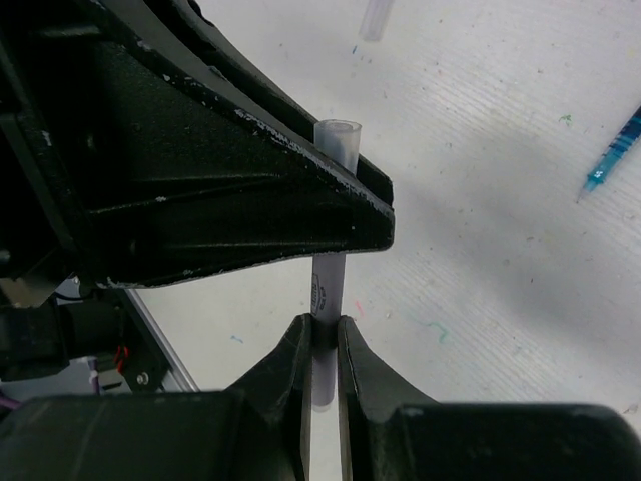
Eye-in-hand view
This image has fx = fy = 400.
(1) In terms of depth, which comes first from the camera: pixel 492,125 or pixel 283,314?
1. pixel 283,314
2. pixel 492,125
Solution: 2.
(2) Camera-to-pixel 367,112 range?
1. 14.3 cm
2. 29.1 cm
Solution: 2.
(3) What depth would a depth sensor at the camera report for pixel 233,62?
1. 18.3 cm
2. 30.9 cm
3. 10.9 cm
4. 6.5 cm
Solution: 3.
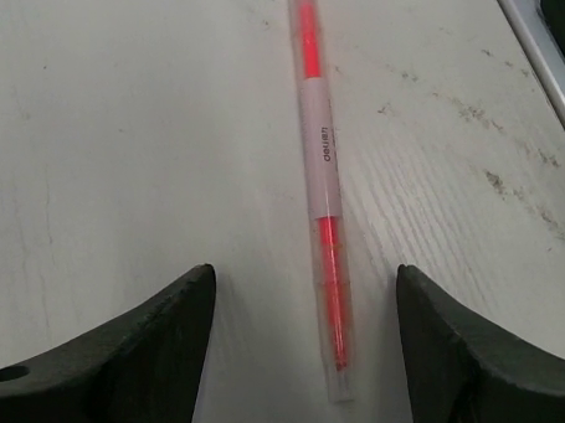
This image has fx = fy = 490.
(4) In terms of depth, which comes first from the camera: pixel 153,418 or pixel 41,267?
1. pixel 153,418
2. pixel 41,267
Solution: 1.
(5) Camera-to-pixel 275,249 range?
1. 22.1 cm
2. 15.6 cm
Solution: 2.
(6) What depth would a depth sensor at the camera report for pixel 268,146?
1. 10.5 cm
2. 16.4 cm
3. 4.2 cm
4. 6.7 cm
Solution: 2.
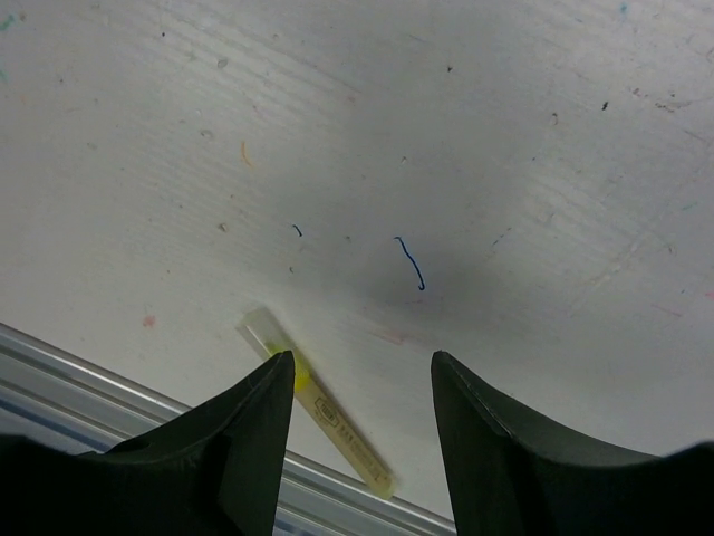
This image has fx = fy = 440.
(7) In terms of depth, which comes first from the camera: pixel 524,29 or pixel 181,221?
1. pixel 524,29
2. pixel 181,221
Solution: 1.
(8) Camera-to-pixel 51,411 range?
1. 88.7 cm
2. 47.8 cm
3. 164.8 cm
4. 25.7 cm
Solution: 4.
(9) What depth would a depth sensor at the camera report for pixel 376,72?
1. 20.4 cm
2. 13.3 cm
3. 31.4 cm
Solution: 2.
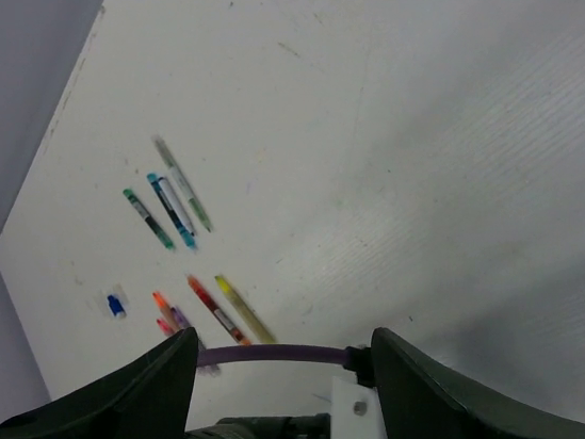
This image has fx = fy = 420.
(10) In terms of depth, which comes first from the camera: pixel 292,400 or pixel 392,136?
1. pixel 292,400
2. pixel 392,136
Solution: 2.
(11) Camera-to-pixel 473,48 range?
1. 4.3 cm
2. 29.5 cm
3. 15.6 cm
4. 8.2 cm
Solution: 2.
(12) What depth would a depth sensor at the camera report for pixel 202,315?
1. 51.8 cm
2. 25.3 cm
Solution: 1.
